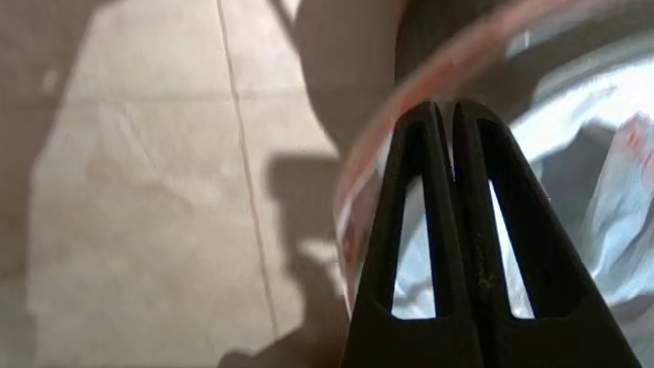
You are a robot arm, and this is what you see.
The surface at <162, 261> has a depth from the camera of 60.4 cm.
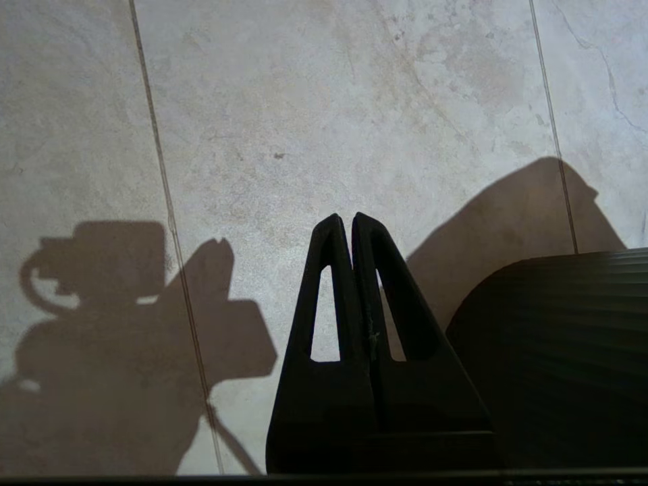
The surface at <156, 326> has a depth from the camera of 26.5 cm.
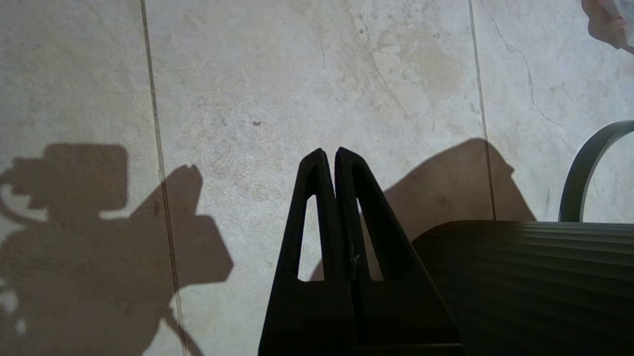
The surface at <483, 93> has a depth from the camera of 38.8 cm.
